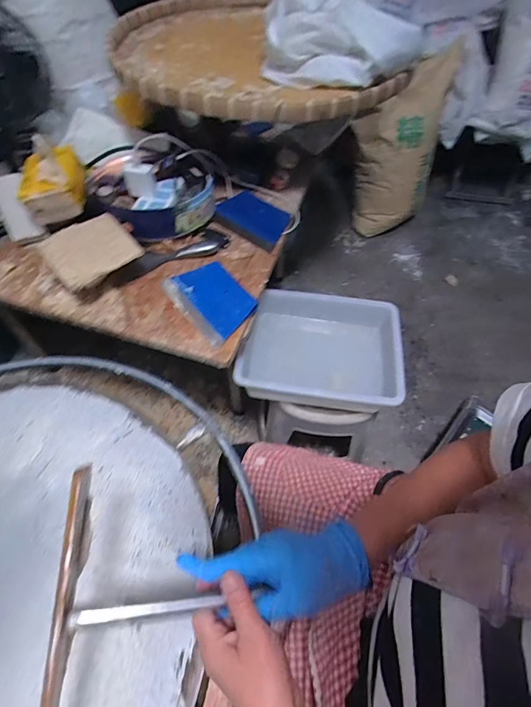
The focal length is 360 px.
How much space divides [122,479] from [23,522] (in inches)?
5.27

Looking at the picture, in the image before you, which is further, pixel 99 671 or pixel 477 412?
pixel 477 412

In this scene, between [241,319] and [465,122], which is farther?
[465,122]

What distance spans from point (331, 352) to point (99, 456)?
52.7 cm

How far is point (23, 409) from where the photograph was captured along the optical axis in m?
0.56

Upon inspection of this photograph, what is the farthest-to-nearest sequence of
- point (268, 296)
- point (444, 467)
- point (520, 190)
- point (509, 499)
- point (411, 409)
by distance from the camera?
point (520, 190), point (411, 409), point (268, 296), point (444, 467), point (509, 499)

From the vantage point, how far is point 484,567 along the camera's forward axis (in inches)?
8.72

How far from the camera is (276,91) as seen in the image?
29.92 inches

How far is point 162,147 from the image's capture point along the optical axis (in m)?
0.83

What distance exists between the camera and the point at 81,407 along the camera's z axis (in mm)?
562

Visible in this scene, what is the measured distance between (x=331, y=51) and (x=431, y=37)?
67.1 cm

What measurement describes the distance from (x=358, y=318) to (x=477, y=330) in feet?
2.42

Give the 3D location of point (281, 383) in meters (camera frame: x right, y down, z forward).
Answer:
(0.034, 0.064, 0.774)

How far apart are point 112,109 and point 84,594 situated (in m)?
1.08

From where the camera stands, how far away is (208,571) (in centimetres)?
33.2

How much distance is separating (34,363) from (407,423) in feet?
3.39

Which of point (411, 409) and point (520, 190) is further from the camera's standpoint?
point (520, 190)

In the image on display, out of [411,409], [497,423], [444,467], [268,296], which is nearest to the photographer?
[497,423]

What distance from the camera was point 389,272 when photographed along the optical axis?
1502 millimetres

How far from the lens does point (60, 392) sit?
57.4 centimetres

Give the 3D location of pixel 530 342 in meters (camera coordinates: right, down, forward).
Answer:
(0.975, -0.042, 1.338)

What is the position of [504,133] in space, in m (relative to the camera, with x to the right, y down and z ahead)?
(0.890, -0.821, 1.355)

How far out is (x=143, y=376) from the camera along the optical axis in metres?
0.64
